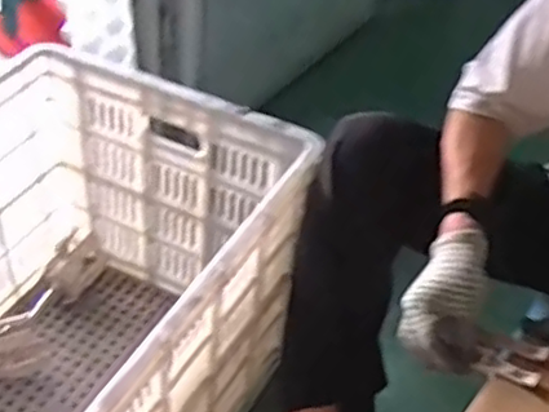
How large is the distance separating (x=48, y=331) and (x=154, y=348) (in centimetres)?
55.6

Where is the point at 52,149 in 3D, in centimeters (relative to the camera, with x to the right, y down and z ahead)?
(-36.0, -8.9, 128.0)

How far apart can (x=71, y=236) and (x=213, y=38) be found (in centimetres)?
48.5

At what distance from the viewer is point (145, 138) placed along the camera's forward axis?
120.8 centimetres

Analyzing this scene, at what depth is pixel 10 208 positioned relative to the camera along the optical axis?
4.028ft

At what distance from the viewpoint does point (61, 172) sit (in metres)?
1.32

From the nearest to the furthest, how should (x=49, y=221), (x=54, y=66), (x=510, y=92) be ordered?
1. (x=510, y=92)
2. (x=54, y=66)
3. (x=49, y=221)

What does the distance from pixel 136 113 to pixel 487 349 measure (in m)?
0.62

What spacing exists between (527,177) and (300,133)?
0.32 metres

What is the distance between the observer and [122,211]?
1311mm

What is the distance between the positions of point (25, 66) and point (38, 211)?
247 mm

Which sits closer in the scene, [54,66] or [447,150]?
[447,150]

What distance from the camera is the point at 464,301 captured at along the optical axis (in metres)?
0.85

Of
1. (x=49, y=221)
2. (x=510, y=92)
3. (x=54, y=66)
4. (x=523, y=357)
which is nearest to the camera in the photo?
(x=523, y=357)

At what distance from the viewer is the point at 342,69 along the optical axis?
88.17 inches

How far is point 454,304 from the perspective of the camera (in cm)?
84.9

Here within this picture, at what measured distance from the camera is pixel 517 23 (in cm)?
93.7

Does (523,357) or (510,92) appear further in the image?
(510,92)

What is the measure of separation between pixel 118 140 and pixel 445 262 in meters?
0.56

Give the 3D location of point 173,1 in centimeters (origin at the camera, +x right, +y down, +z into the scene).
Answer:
(-17.9, -35.5, 143.6)

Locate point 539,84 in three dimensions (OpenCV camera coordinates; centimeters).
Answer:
(30.2, -13.6, 92.9)

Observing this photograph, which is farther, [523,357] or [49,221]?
[49,221]

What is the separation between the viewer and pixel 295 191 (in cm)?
99.3
